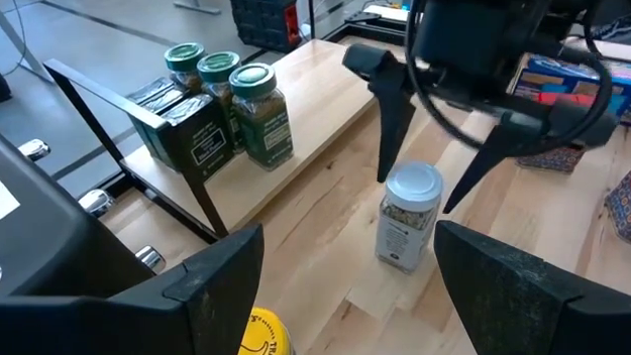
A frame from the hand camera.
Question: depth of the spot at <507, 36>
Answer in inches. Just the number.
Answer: 6.7

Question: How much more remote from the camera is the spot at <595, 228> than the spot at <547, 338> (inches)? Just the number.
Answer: 11.1

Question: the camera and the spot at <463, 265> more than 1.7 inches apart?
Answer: Yes

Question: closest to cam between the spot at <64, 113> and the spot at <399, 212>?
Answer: spot at <399, 212>

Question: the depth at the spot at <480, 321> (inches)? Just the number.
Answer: 3.2

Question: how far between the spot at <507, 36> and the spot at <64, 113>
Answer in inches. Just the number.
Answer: 106.7

